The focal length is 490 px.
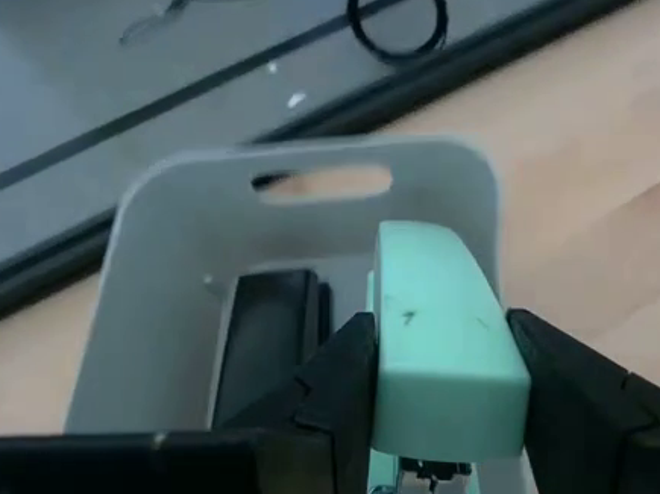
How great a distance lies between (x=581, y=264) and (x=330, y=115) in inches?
6.39

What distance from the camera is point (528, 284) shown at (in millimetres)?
228

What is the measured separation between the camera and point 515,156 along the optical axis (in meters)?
0.263

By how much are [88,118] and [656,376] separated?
178.6 cm

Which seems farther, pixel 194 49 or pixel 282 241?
pixel 194 49

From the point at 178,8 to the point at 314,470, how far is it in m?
2.068

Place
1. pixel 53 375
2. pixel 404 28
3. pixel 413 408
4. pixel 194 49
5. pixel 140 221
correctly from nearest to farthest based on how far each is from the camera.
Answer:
pixel 413 408
pixel 140 221
pixel 53 375
pixel 404 28
pixel 194 49

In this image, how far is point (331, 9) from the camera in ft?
5.438

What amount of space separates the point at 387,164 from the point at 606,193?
0.420ft

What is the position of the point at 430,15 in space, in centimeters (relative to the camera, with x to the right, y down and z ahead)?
(30.6, -70.5, 146.1)

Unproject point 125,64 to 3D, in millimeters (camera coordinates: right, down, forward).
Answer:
(-686, -620, 1754)

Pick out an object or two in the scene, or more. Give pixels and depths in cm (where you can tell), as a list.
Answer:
- mint-green stapler [434, 337]: 9.2 cm
- pale bin [308, 193]

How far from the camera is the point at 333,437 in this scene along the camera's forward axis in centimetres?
6.1

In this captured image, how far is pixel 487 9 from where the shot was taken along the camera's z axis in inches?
58.77

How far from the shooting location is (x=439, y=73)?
28.9cm

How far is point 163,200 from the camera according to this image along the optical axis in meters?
0.195

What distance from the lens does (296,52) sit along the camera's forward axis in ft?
5.249

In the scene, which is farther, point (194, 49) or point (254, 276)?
point (194, 49)
